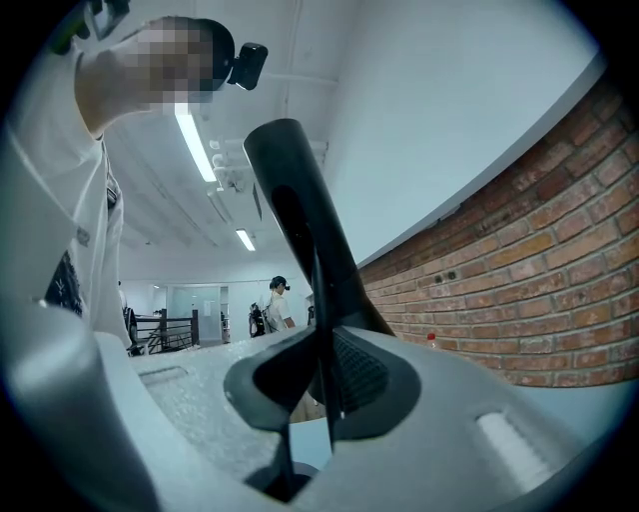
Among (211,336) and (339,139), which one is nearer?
(339,139)

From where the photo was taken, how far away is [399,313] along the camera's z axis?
79.5 centimetres

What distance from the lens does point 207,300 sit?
4560 millimetres

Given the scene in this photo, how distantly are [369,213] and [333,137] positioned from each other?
0.970 meters

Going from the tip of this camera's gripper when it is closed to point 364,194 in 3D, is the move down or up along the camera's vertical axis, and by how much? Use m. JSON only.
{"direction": "up", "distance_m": 0.408}

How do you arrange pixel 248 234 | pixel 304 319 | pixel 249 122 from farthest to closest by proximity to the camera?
pixel 304 319 > pixel 248 234 > pixel 249 122

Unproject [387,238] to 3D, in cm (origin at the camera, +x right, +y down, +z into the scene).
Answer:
(32.1, -7.2, 69.1)

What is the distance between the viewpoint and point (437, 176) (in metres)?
0.394

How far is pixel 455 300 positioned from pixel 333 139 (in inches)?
60.28

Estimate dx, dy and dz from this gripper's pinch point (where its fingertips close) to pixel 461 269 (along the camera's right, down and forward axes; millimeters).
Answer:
(536, 7, 339)

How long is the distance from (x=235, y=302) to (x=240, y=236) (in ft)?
7.523

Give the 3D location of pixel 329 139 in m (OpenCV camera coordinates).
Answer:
(0.091, -1.174, 1.340)

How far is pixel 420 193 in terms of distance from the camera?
47.7 cm

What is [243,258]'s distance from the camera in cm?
460.4

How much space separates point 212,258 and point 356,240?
5.160m

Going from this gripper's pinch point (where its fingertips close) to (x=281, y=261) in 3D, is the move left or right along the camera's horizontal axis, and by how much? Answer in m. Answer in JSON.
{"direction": "left", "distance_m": 1.290}

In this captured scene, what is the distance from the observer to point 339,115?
1.039m

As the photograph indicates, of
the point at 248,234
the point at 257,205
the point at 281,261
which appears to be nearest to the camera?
the point at 257,205

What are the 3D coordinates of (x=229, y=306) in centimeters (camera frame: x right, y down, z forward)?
(-285.3, 164.4, 412.4)

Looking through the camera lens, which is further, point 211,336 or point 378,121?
point 211,336

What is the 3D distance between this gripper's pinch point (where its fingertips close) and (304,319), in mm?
4706

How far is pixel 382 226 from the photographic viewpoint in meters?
0.725

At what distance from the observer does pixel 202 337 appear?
4.189 meters

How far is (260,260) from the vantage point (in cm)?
468.0

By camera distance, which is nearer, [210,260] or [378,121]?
[378,121]

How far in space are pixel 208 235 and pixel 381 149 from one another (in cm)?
475.7

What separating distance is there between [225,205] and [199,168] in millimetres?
713
